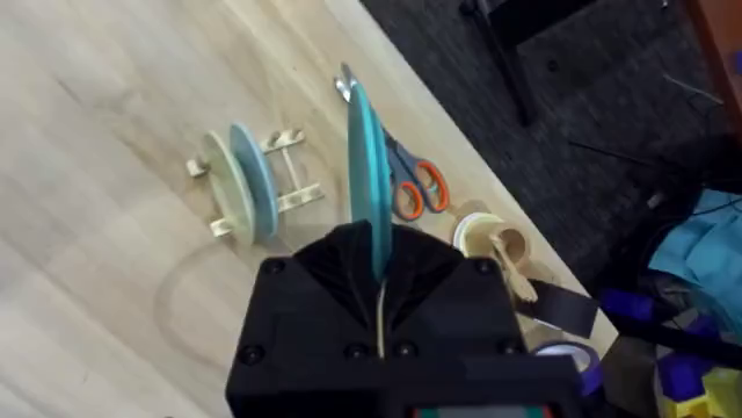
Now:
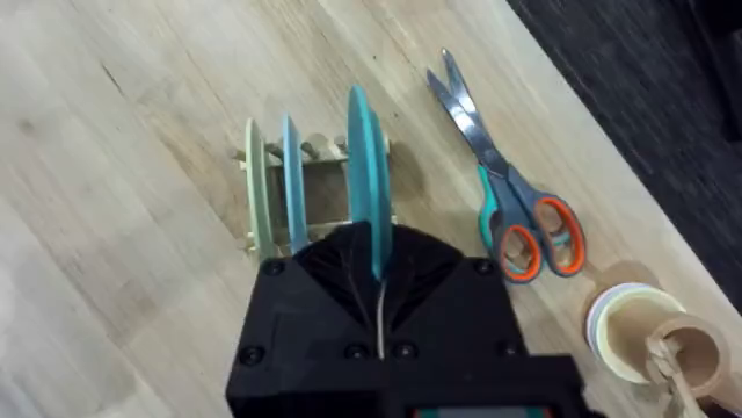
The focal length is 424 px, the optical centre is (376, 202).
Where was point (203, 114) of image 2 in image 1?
[157, 116]
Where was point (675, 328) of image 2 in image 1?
[501, 230]
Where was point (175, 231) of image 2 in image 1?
[143, 215]
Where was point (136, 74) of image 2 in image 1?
[89, 84]
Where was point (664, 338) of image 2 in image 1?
[498, 237]
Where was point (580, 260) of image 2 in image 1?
[445, 202]
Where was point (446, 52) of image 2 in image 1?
[345, 66]
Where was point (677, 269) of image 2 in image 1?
[500, 203]
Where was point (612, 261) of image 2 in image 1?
[463, 201]
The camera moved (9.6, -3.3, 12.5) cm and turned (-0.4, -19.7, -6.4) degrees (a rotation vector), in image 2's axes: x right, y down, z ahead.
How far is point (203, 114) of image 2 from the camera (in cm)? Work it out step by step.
Match in image 1: (157, 116)
Lens distortion: small
Without the rotation = (157, 116) rotated by (0.4, 19.7, 6.4) degrees = (328, 108)
Shift in x = 328 - 203 = 125 px
Pixels from centre = 328 - 376 = -48 px
Depth = (focal length * move right - pixels from centre * move ahead) / shift = (424 * 9.6 - (-48) * 12.5) / 125 = (4070.4 - (-600)) / 125 = 4670.4 / 125 = 37.4 cm
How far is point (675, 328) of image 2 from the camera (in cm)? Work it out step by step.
Match in image 1: (501, 230)
Lens distortion: small
Without the rotation = (501, 230) rotated by (0.4, 19.7, 6.4) degrees = (680, 257)
Shift in y = 257 - 328 = -71 px
Pixels from centre = 257 - 202 = 55 px
Depth = (focal length * move down - pixels from centre * move ahead) / shift = (424 * (-3.3) - 55 * 12.5) / (-71) = (-1399.2 - 687.5) / (-71) = -2086.7 / (-71) = 29.4 cm
